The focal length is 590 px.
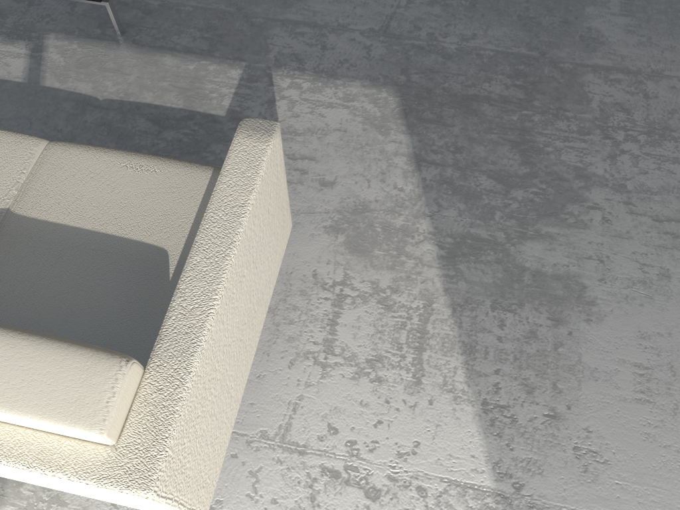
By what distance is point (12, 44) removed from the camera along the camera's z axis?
88.8 inches

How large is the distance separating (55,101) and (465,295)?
1590mm

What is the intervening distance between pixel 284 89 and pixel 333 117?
22cm

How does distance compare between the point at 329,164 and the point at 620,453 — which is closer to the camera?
the point at 620,453

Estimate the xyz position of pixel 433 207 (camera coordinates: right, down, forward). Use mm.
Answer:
(301, -153, 1899)

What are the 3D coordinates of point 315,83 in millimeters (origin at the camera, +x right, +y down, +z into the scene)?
(-89, -631, 2164)

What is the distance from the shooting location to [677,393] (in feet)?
5.27

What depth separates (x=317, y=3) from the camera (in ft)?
7.80

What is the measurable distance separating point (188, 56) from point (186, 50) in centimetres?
3

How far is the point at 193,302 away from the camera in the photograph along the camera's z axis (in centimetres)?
109

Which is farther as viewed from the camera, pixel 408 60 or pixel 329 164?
pixel 408 60

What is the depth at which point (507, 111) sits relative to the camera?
2.10m

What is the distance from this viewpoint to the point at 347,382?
5.31 feet

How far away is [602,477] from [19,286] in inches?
58.6

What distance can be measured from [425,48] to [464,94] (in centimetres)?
27

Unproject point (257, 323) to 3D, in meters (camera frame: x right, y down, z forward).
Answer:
(-0.20, 0.17, 1.46)

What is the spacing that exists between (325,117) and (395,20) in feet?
1.90

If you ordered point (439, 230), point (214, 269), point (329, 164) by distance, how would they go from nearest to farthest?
point (214, 269)
point (439, 230)
point (329, 164)

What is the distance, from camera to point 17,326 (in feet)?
4.23

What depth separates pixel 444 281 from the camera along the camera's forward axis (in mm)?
1769

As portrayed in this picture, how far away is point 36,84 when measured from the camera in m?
2.16

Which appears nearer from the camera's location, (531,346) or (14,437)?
(14,437)

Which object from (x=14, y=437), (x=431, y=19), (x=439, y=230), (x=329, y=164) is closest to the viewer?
(x=14, y=437)
